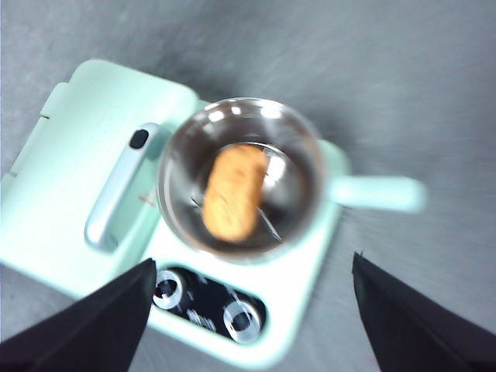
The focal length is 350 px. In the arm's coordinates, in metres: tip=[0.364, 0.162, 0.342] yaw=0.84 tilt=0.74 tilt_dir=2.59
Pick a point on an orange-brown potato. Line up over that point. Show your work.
Orange-brown potato: at (232, 193)
Where the gripper would land: (292, 298)
Gap right in the image ≈ -0.045 m
Gap up in the image ≈ 0.083 m
Image right, in the arm's axes = (cos(yaw), sin(yaw)) = (cos(0.84), sin(0.84)) = (0.667, 0.745)
Image up, in the arm's axes = (-sin(yaw), cos(yaw)) = (-0.745, 0.667)
Move = gap right × image right + gap up × image up = -0.045 × (0.667, 0.745) + 0.083 × (-0.745, 0.667) = (-0.092, 0.022) m
Target = tip + move = (0.364, 0.162) + (-0.092, 0.022) = (0.272, 0.184) m
Distance to move = √((-0.092)² + 0.022²) = 0.095 m
Lined up to begin with (within 0.02 m)? 0.095 ≥ 0.02, so no
